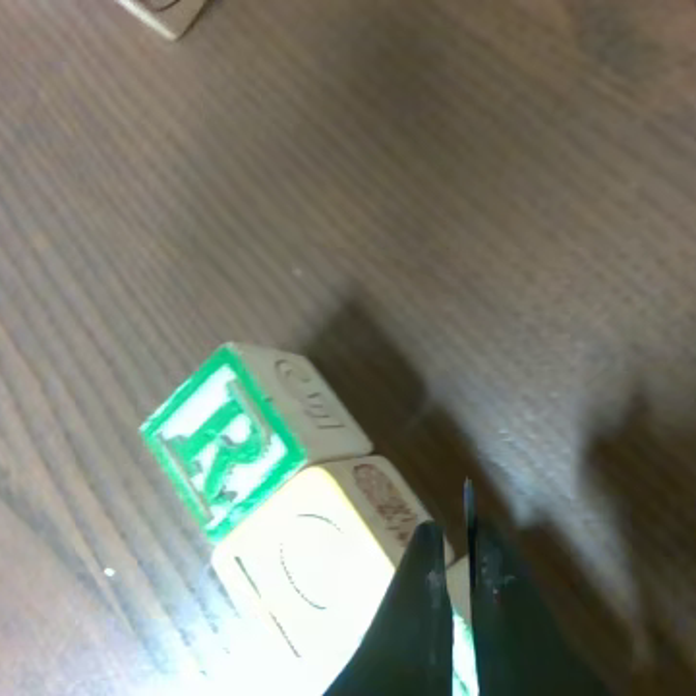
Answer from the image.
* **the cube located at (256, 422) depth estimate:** 5in
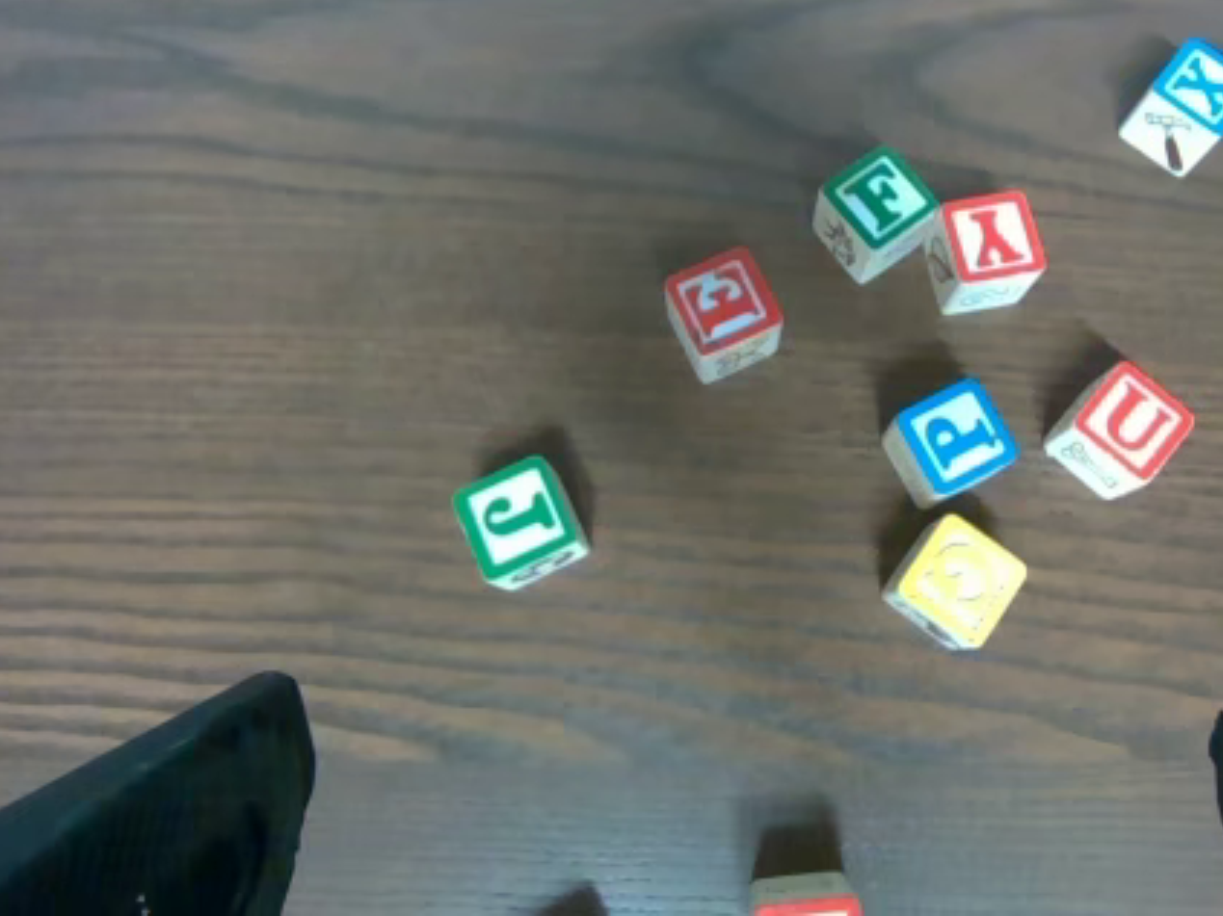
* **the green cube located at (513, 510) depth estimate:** 11in
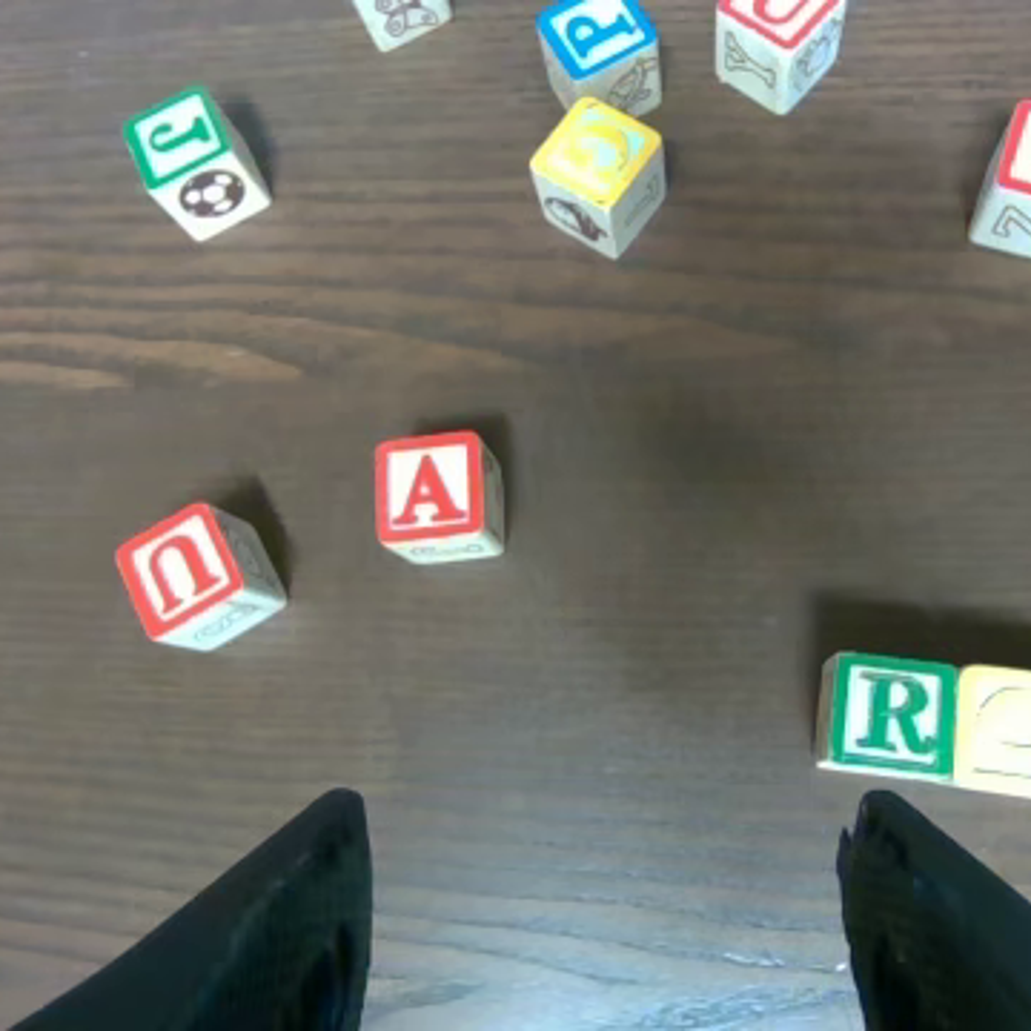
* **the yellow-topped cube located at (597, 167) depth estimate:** 11in
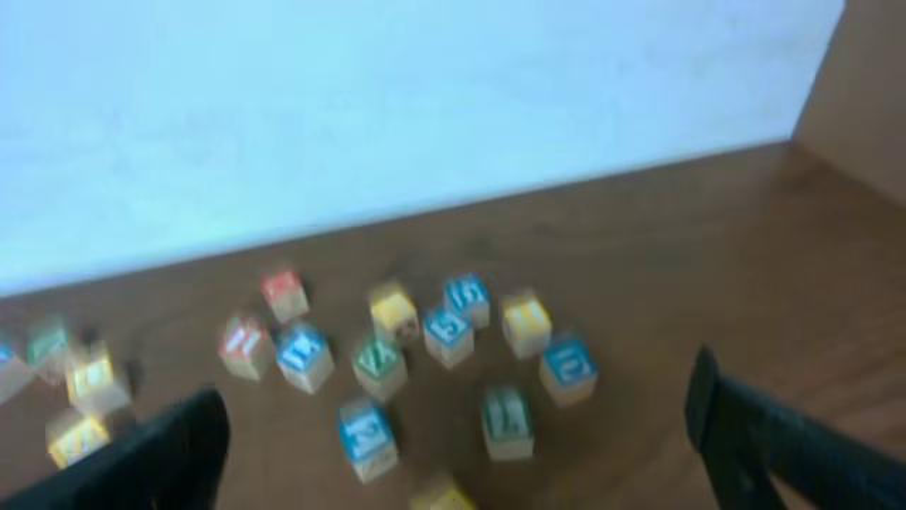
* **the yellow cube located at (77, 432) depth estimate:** 13in
